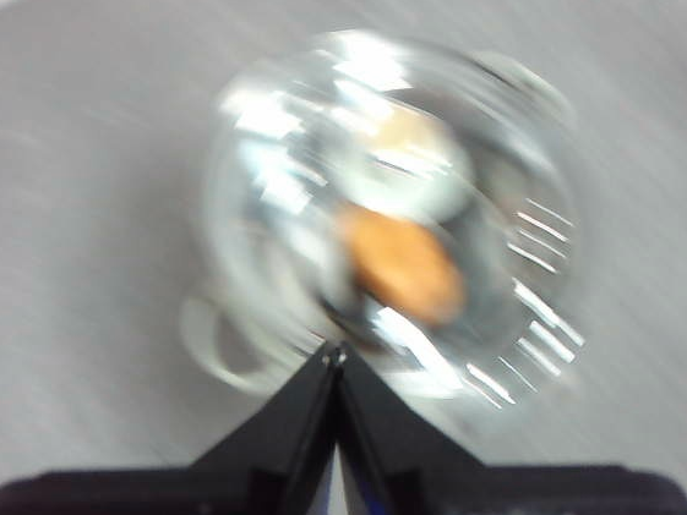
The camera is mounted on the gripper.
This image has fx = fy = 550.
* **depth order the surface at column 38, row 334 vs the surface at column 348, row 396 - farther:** the surface at column 38, row 334
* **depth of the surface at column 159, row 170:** 0.533 metres
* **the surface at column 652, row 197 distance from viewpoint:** 0.510 metres
